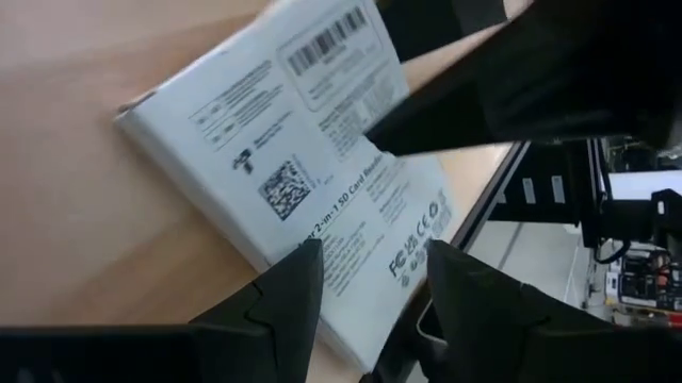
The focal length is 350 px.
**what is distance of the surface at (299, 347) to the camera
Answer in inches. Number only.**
3.0

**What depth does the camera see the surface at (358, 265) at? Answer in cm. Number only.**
12.2

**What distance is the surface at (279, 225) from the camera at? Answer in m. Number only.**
0.099

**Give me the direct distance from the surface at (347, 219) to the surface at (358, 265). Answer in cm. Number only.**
1.7

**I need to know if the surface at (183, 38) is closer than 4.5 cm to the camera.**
no

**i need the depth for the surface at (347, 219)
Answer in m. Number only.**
0.119

